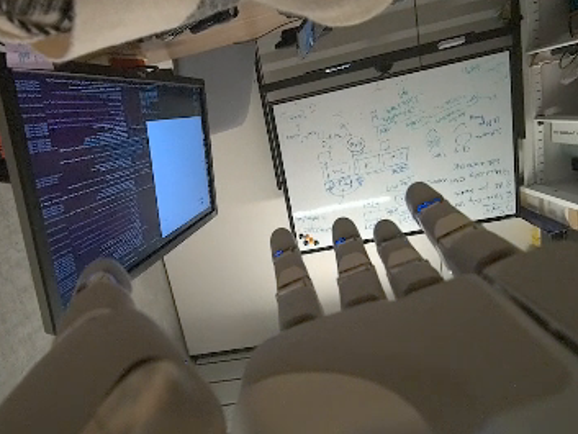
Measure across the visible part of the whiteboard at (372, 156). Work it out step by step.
Actual span ≈ 115.0 cm
Endpoints: (284, 172), (513, 132)
Apparent span = √((513 − 284)² + (172 − 132)²) = 232 px
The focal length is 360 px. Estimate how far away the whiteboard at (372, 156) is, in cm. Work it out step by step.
Distance = focal length × actual span / apparent span = 360 × 115.0 / 232 = 178.4 cm
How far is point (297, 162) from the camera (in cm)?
194.3
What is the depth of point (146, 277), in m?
2.229
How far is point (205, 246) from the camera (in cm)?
238.4
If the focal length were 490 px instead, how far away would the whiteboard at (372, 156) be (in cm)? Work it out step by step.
Distance = focal length × actual span / apparent span = 490 × 115.0 / 232 = 242.9 cm
